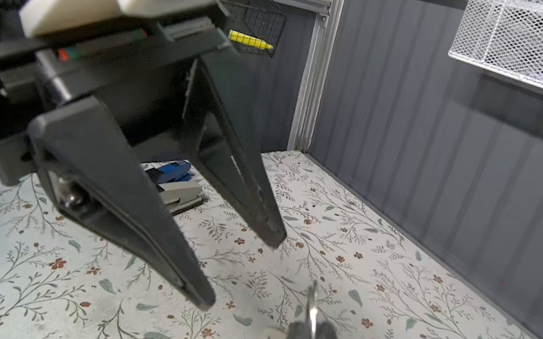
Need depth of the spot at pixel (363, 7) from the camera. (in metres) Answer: 0.811
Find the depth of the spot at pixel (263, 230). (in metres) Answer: 0.163
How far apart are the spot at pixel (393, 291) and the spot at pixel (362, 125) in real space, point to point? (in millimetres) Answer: 402
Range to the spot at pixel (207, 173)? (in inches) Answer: 7.3
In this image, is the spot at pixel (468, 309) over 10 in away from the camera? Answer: yes
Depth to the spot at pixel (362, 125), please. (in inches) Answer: 33.6
